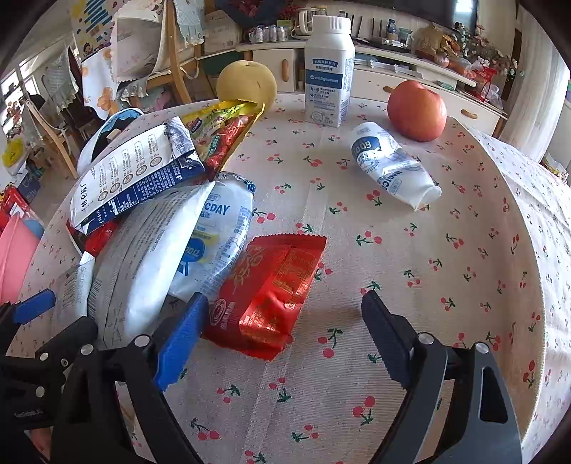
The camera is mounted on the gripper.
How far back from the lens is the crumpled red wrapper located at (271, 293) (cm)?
10.1 cm
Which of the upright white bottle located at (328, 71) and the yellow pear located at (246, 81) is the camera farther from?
the yellow pear
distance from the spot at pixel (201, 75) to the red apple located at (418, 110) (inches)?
60.2 in
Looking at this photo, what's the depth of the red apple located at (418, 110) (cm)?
18.3 cm
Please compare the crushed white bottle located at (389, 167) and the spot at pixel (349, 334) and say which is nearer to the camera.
the spot at pixel (349, 334)
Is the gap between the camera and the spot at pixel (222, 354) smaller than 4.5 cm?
nope
